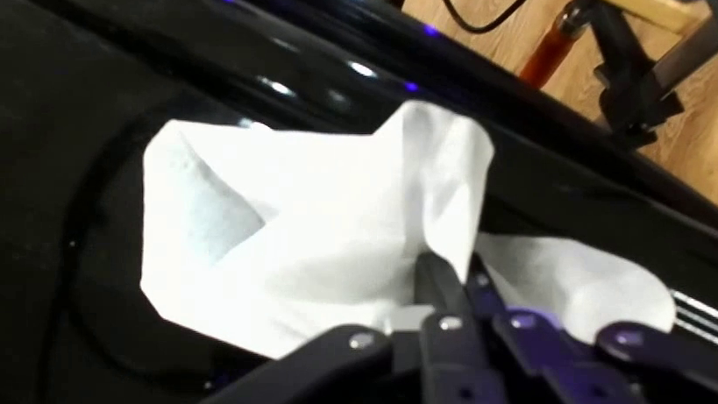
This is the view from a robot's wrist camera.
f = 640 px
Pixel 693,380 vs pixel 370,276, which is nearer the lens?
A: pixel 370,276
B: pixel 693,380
B
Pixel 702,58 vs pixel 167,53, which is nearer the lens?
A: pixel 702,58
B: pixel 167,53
B
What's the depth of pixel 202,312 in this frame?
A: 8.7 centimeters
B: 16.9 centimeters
B
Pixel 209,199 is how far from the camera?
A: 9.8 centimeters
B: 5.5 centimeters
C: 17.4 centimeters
C
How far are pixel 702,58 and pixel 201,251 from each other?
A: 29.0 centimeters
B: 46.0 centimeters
A
